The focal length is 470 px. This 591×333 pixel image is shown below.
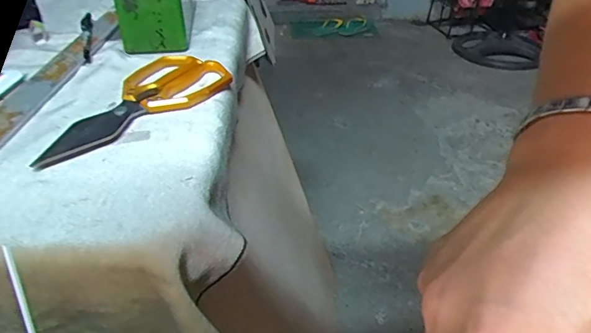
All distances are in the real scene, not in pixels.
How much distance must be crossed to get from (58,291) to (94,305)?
2.7 cm

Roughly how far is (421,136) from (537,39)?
1269mm

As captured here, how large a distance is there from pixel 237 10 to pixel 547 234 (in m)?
0.639

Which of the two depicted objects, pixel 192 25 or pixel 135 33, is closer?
pixel 135 33

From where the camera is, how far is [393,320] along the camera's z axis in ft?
3.725

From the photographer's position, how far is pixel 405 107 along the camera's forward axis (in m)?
2.011

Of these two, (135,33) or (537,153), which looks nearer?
(537,153)

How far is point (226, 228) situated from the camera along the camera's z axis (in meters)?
0.377

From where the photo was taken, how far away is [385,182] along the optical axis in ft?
5.151

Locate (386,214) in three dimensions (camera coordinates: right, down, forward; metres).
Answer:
(0.275, 0.145, 1.429)

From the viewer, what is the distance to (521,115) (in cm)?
191.4

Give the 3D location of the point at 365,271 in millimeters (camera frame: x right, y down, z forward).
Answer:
(186, 280, 1261)

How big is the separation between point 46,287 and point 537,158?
0.322 m

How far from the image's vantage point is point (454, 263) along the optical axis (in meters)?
0.201

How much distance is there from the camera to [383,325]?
44.28 inches

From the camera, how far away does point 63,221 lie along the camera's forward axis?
0.347m

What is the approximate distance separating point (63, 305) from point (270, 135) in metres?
0.570

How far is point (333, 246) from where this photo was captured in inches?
52.14

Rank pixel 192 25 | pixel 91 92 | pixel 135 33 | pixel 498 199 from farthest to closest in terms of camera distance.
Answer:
pixel 192 25
pixel 135 33
pixel 91 92
pixel 498 199

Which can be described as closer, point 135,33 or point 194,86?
point 194,86

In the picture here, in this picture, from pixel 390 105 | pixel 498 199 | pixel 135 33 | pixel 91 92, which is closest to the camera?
pixel 498 199

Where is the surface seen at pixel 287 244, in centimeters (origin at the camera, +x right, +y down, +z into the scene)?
(-1.4, 13.6, 82.6)

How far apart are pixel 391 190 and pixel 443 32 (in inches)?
61.87
